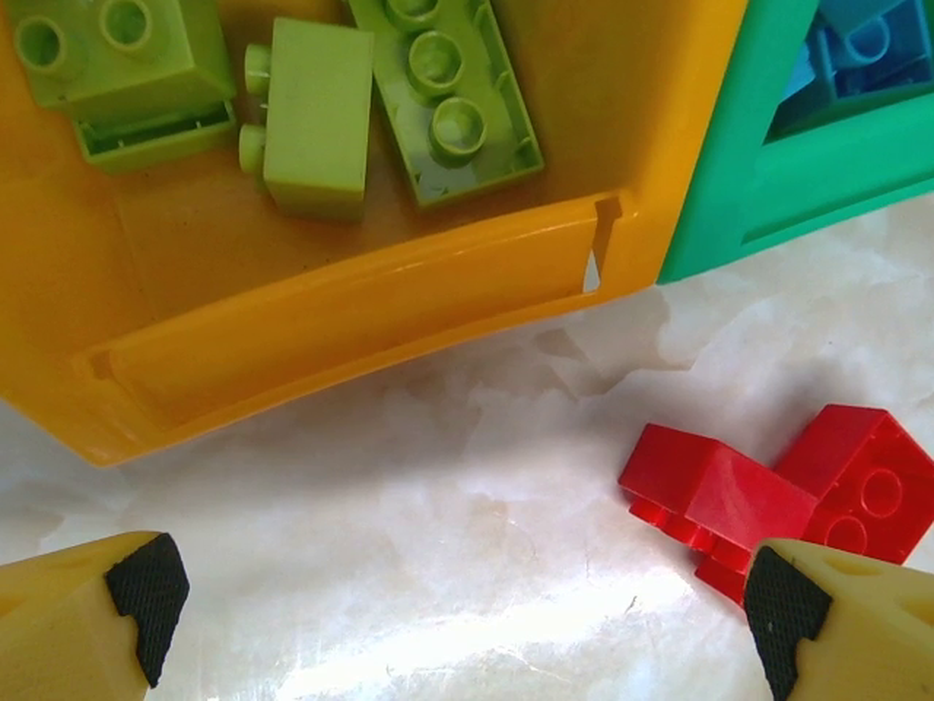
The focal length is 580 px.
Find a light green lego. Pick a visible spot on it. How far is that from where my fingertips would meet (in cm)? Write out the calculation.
Where the fingertips would meet: pixel (462, 565), depth ≈ 9.4 cm
Light green lego: pixel (313, 79), depth ≈ 11.0 cm
Ahead = object depth - fingertip depth = 11.0 - 9.4 = 1.6 cm
Right of the fingertips ≈ -2.9 cm
Down from the fingertips ≈ -8.7 cm
Total distance = sqrt(ahead^2 + right^2 + down^2) = sqrt(1.6^2 + (-2.9)^2 + (-8.7)^2) = 9.3 cm
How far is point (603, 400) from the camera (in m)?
0.157
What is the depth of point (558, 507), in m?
0.154
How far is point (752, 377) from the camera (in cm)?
16.5
